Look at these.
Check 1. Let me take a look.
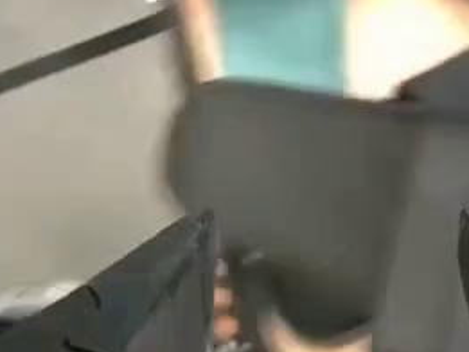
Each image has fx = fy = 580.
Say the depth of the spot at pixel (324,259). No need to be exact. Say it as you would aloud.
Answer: two hundred sixty-six millimetres
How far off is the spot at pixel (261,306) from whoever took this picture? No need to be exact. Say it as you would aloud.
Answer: three hundred seventeen millimetres
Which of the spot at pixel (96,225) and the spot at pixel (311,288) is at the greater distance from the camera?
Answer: the spot at pixel (96,225)
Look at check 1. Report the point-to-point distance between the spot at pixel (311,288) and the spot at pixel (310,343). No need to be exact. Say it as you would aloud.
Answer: fifty-two millimetres
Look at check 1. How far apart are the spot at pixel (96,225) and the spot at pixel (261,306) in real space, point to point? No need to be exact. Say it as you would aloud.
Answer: one thousand ninety-eight millimetres
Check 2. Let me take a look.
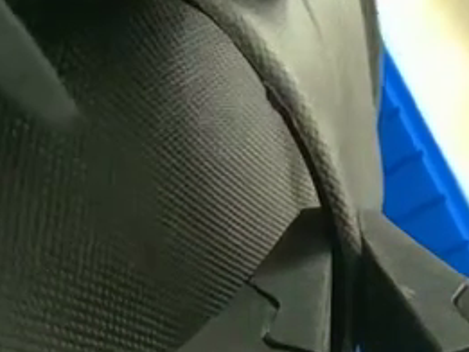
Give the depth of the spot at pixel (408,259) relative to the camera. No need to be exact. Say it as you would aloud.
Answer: eighty-two millimetres
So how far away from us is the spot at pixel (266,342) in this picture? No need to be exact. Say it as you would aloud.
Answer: sixty-three millimetres
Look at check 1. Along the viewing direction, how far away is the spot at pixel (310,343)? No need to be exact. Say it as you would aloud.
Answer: three hundred sixteen millimetres
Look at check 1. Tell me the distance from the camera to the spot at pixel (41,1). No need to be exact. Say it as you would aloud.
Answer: one thousand seven hundred thirteen millimetres
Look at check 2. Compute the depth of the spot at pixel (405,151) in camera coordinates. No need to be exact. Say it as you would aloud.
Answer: three hundred seventy-eight millimetres
